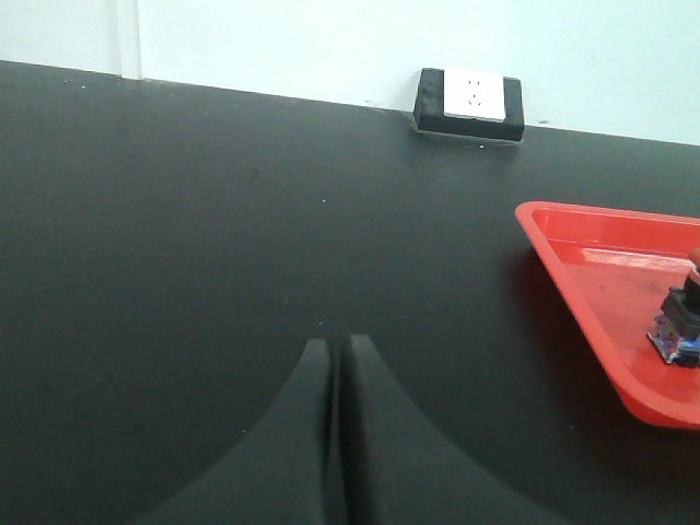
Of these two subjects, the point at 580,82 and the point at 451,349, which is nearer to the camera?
the point at 451,349

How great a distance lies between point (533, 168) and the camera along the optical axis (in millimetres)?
681

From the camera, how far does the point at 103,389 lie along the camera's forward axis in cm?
29.7

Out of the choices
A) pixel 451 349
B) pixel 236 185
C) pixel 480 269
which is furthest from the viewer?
pixel 236 185

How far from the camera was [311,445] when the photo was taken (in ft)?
0.250

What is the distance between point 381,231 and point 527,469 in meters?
0.251

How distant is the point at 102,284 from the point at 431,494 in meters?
0.357

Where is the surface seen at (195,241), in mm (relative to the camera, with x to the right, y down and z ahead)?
(-116, 3, 440)

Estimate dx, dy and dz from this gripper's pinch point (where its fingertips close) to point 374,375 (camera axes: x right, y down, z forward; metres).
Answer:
(0.006, -0.005, -0.022)

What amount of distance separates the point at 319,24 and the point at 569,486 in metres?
0.681

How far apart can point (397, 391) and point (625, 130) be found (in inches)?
35.03

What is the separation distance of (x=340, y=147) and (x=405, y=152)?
82 mm

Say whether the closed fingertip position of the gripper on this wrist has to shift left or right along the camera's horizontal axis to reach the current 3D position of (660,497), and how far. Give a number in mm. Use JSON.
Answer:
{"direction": "right", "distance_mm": 163}

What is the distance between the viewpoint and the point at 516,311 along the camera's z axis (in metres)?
0.405

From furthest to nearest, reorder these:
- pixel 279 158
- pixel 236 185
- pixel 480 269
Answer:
pixel 279 158 → pixel 236 185 → pixel 480 269

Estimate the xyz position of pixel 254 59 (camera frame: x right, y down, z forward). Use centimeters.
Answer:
(-12.5, -26.5, 81.0)

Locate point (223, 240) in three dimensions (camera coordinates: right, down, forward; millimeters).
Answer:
(-94, 2, 447)

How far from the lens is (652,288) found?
1.482 feet

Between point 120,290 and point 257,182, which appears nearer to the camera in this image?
point 120,290

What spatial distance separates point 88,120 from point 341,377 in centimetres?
63.5

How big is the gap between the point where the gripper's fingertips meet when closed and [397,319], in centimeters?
26.5

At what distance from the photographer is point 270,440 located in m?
0.077

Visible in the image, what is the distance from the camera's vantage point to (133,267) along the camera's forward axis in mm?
399

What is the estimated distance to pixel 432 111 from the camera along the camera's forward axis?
2.471ft

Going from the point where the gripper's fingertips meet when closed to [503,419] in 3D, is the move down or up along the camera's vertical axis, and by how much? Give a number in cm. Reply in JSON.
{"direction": "down", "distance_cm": 7.3}

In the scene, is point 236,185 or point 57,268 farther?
point 236,185

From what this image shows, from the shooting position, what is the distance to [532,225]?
46.2 centimetres
